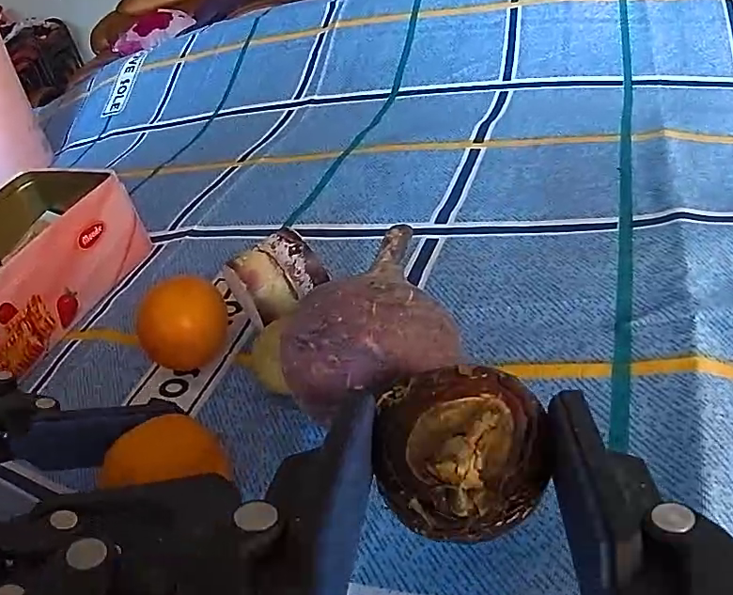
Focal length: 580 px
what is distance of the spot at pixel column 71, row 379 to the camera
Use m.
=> 0.227 meters
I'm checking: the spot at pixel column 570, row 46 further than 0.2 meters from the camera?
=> Yes
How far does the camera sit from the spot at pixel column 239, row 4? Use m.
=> 3.269 meters
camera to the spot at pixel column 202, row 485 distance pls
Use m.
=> 0.137 meters
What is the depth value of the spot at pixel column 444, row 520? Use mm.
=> 106 millimeters
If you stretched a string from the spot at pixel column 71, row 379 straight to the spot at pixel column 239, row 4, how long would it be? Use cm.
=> 363.8 centimeters
